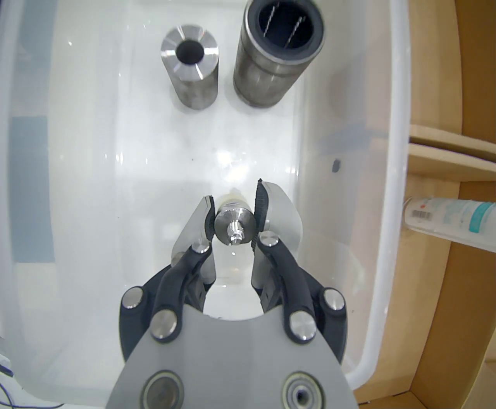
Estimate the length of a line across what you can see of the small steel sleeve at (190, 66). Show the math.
Real size ≈ 3.6 cm
Opposite edges: (169, 76), (218, 55)
Apparent size = √((218 − 169)² + (76 − 55)²) = 53 px
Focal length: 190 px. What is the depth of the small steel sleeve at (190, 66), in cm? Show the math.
Distance = focal length × real size ÷ apparent size = 190 × 3.6 ÷ 53 = 12.9 cm
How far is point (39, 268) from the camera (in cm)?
16.3
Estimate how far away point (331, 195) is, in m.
0.139
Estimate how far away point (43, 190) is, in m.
0.158
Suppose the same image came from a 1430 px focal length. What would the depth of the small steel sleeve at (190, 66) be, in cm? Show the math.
Distance = focal length × real size ÷ apparent size = 1430 × 3.6 ÷ 53 = 97.1 cm
